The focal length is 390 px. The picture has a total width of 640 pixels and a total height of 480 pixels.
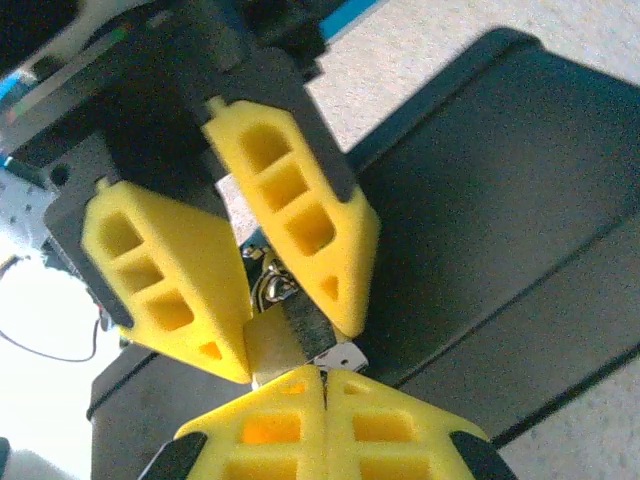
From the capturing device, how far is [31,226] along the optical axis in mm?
391

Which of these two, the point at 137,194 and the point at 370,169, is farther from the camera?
the point at 370,169

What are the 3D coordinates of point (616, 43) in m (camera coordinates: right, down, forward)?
(0.236, -0.161, 0.311)

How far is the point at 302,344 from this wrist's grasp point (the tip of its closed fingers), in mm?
13

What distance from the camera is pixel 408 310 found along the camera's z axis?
112 mm

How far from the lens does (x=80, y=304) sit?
24.79 inches

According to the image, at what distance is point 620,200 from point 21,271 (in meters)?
1.087

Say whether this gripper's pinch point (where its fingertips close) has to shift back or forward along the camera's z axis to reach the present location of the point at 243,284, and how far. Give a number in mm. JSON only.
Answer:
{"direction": "forward", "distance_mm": 39}

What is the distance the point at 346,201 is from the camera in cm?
9.3

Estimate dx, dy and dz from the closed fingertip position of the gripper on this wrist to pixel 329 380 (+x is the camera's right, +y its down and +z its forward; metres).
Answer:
(0.000, -0.006, -0.010)

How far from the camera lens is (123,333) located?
0.343 ft

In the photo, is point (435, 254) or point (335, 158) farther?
point (435, 254)

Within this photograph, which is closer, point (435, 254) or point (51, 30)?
point (51, 30)

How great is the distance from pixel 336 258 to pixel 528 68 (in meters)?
0.093

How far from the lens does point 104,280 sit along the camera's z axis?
102 mm

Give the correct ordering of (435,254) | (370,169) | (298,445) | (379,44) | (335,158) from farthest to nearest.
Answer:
1. (379,44)
2. (370,169)
3. (435,254)
4. (335,158)
5. (298,445)

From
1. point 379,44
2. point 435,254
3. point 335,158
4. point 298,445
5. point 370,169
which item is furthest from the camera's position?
point 379,44

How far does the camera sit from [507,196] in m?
0.110

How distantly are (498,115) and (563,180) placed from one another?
32 mm

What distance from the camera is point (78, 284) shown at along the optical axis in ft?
2.189

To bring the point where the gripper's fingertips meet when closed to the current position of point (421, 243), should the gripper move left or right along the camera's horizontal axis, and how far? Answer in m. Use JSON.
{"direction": "right", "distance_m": 0.029}

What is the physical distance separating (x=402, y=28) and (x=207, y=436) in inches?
20.98

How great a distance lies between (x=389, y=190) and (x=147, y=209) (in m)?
0.077

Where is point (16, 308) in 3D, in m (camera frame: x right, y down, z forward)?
(-0.620, 0.131, 0.787)

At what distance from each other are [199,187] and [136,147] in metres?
0.029

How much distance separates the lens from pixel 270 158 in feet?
0.327

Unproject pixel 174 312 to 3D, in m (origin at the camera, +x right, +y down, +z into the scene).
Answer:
(-0.041, 0.019, 0.108)
